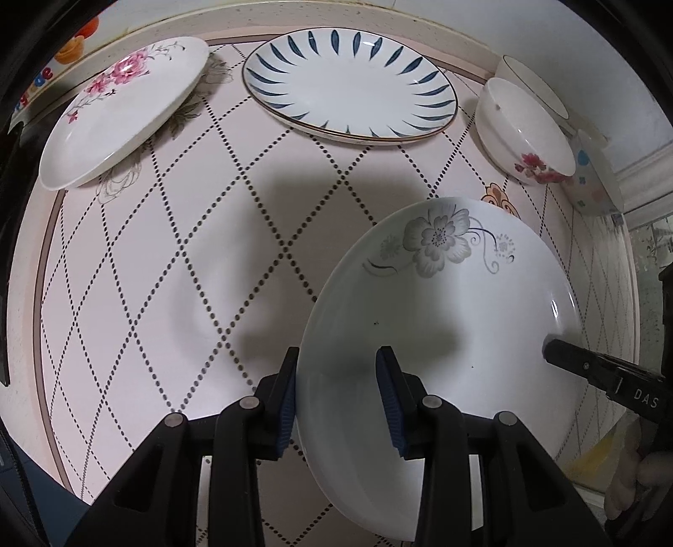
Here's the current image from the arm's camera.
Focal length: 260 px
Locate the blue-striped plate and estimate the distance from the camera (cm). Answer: (349, 101), 17.1 centimeters
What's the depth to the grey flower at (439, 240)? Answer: 12.4 centimeters
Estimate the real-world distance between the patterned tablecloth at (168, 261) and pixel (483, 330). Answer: 19.8 centimeters
